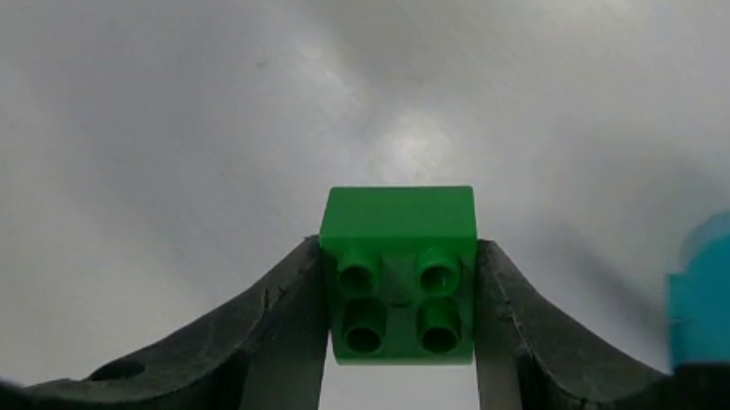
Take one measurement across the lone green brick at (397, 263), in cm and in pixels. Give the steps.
True span ≈ 3.9 cm
Edge pixels: (397, 186), (397, 363)
Span in pixels = 363 − 186 = 177 px
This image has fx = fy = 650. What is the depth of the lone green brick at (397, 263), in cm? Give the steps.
Depth = focal length × true span ÷ span in pixels = 650 × 3.9 ÷ 177 = 14.3 cm
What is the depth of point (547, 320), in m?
0.096
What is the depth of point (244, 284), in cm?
26.9
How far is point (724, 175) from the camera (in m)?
0.201
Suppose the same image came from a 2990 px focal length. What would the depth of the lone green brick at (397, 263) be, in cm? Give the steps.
Depth = focal length × true span ÷ span in pixels = 2990 × 3.9 ÷ 177 = 65.9 cm
